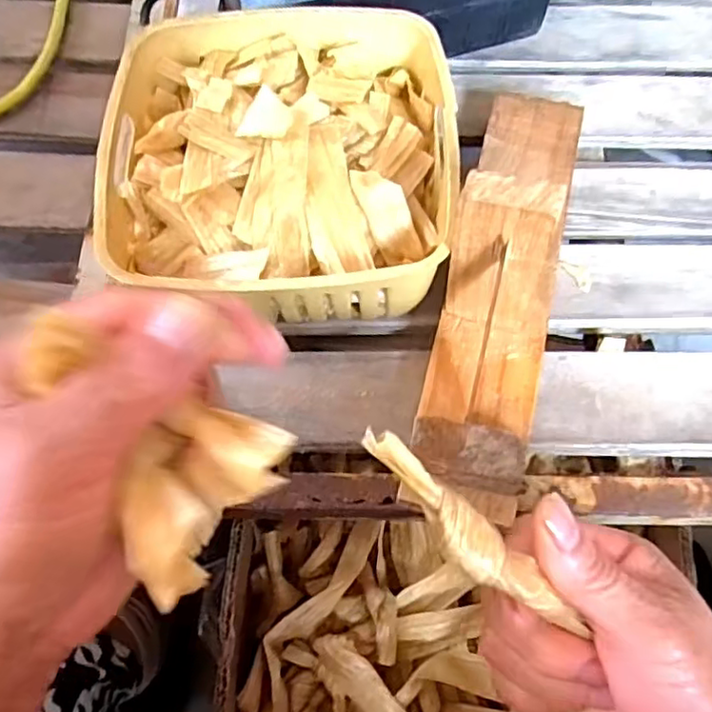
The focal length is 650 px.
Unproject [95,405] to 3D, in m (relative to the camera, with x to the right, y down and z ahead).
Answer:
(-0.068, 0.013, 0.168)

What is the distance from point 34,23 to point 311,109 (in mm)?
273

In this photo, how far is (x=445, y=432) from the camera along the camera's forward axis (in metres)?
0.322

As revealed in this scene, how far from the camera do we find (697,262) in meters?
0.398

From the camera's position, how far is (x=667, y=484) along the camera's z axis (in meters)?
0.347

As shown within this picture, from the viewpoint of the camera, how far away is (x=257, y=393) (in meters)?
0.371

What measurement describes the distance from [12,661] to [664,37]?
0.549 metres

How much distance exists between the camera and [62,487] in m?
0.168

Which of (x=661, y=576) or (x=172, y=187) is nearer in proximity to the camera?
(x=661, y=576)

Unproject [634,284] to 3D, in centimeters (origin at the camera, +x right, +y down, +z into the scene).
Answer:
(16.8, -4.3, 38.9)

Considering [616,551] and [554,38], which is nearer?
[616,551]

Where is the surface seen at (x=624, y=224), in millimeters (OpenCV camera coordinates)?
(172, -84, 413)

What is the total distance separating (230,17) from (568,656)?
1.229 ft

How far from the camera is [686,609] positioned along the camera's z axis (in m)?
0.214

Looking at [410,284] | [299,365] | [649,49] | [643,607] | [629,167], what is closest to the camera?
[643,607]

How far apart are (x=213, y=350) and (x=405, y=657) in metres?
0.358

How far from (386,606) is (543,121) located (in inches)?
13.38

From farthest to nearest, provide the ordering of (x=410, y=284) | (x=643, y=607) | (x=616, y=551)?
(x=410, y=284)
(x=616, y=551)
(x=643, y=607)

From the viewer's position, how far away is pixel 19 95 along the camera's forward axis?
451 mm

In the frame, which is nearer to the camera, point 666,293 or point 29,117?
point 666,293

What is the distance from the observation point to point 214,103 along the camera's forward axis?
359mm

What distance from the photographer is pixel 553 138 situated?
1.338 ft

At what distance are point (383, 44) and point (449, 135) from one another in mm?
93
